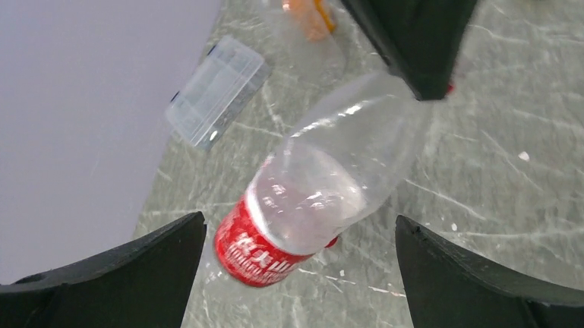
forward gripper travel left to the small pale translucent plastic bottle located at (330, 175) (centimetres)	2.9
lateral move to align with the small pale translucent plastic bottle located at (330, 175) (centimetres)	right by 1.5
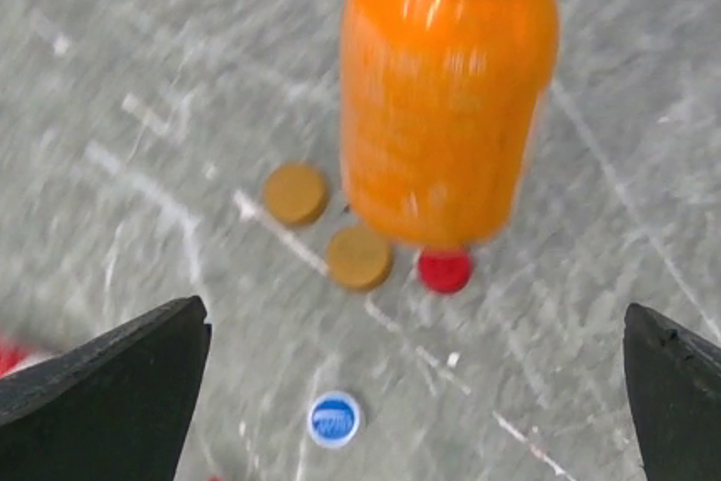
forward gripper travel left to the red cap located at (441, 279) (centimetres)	16.8
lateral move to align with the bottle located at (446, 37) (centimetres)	right by 0.6
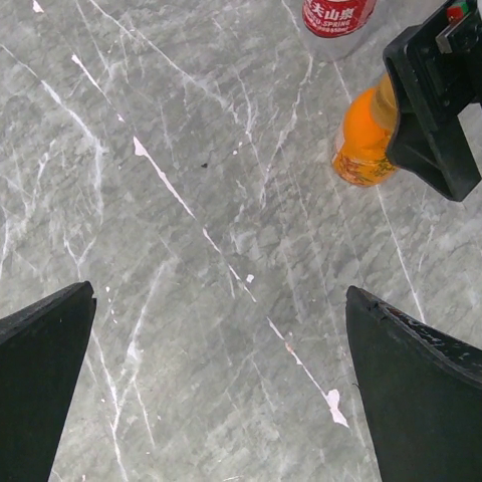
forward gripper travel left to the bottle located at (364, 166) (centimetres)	20.3
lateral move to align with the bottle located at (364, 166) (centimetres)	right by 11.2
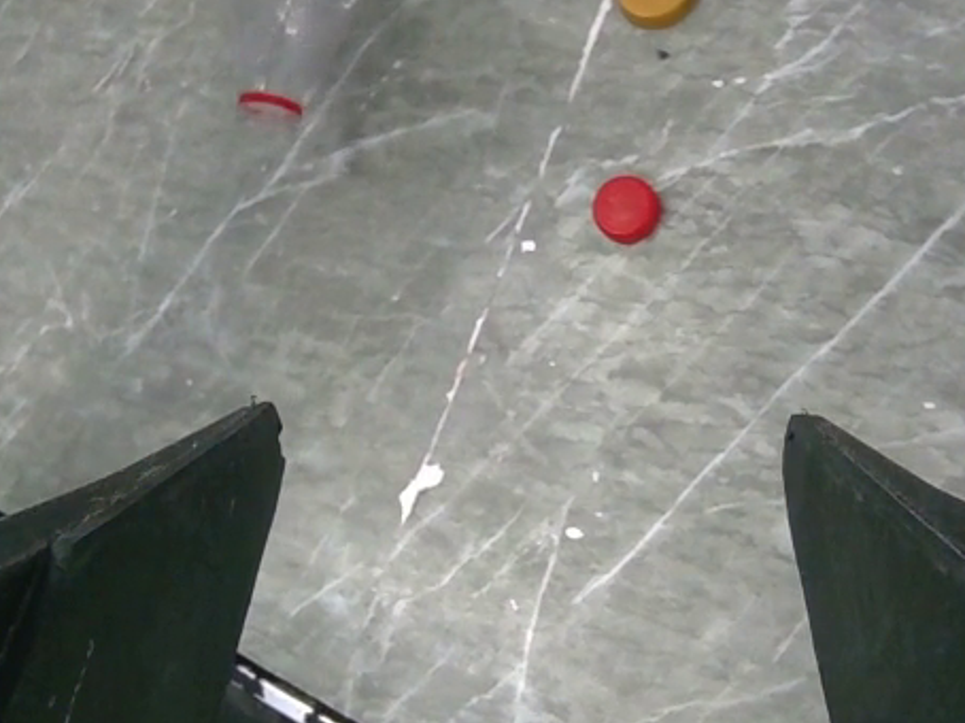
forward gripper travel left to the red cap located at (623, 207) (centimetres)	24.3
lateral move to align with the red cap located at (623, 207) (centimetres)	right by 3.4
